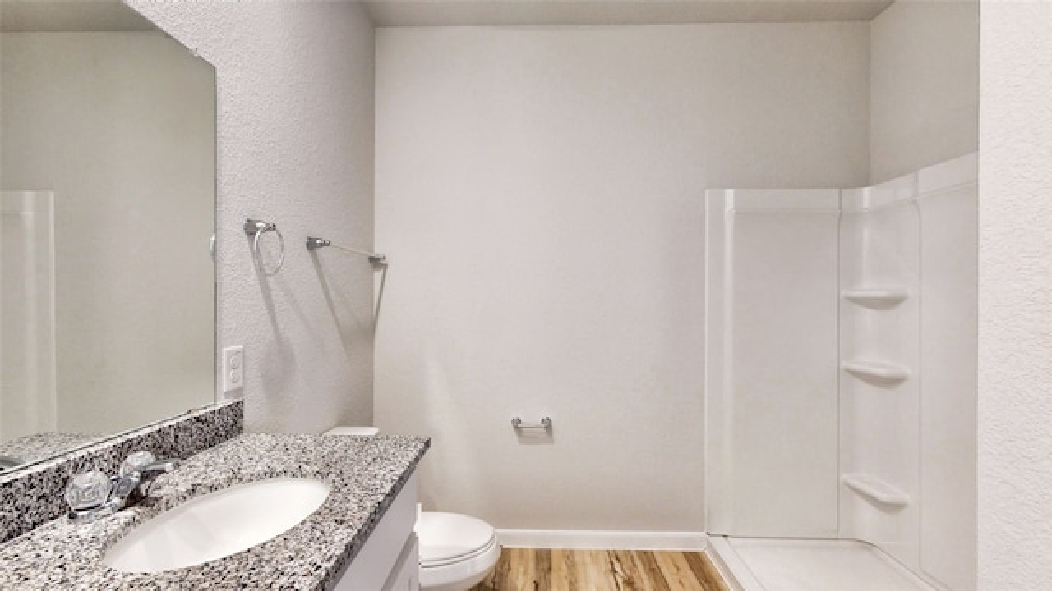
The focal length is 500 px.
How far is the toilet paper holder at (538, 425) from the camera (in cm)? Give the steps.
Endpoints: (510, 423), (552, 423)
True span ≈ 19.6 cm
Apparent span = 552 − 510 = 42 px
Depth = focal length × true span / apparent span = 500 × 19.6 / 42 = 233.3 cm
